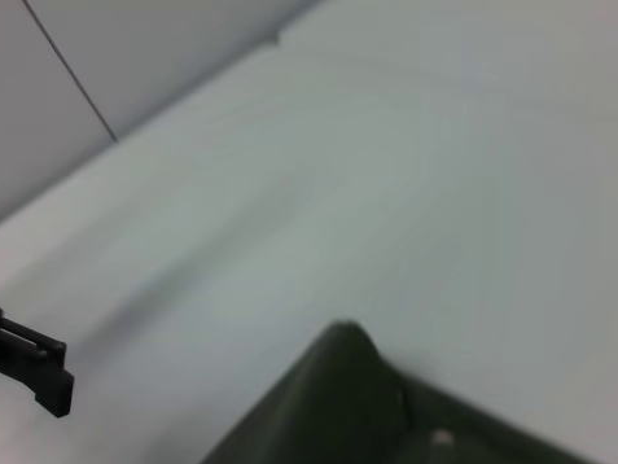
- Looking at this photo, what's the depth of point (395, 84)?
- 27 inches.
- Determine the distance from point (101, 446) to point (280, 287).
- 6 inches.
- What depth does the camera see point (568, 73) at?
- 24 inches.
